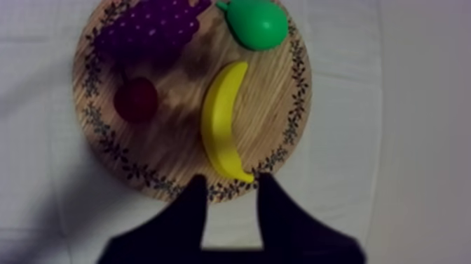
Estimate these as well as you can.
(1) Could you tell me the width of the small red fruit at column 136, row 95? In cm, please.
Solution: Approx. 4.3 centimetres.
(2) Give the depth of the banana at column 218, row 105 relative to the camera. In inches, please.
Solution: Approx. 11.3 inches.
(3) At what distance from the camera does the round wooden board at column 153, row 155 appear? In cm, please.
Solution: Approx. 29.0 centimetres.
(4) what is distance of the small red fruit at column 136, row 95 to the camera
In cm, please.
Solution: Approx. 24.1 centimetres.
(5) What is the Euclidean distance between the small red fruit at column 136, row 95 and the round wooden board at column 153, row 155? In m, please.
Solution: Approx. 0.077 metres.
